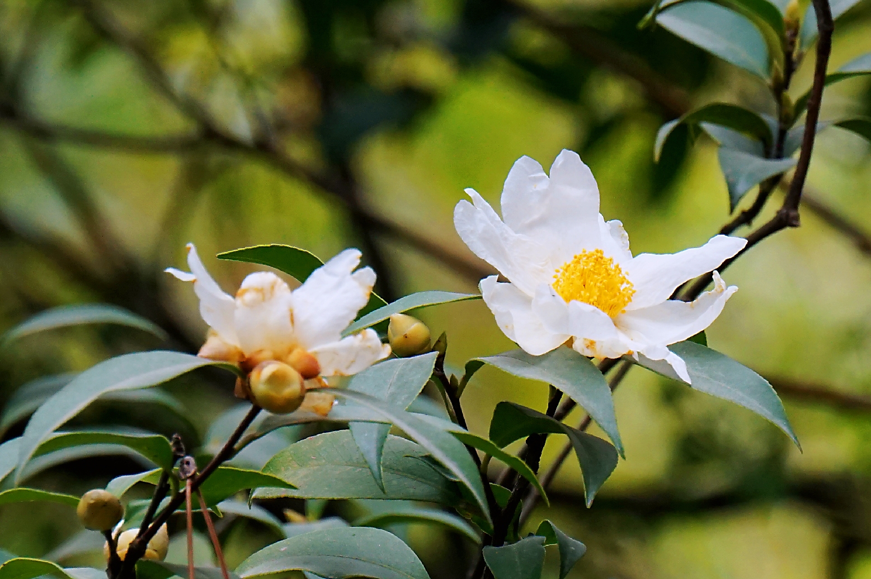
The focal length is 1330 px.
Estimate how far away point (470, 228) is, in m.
0.328
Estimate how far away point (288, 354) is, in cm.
29.2
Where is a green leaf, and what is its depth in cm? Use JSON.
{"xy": [103, 383], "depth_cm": 27.4}
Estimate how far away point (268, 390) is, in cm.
28.1
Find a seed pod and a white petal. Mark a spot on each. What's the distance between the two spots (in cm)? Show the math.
Seed pod: pixel (151, 549), depth ≈ 32.7 cm
White petal: pixel (676, 269), depth ≈ 33.1 cm
Offset in the image plane ≈ 14.7 cm
Depth offset = 33.1 - 32.7 = 0.4 cm
Straight-line distance = sqrt(offset in the image plane^2 + depth offset^2) = sqrt(14.7^2 + 0.4^2) = 14.7 cm
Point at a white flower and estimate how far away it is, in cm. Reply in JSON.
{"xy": [584, 270], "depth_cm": 34.3}
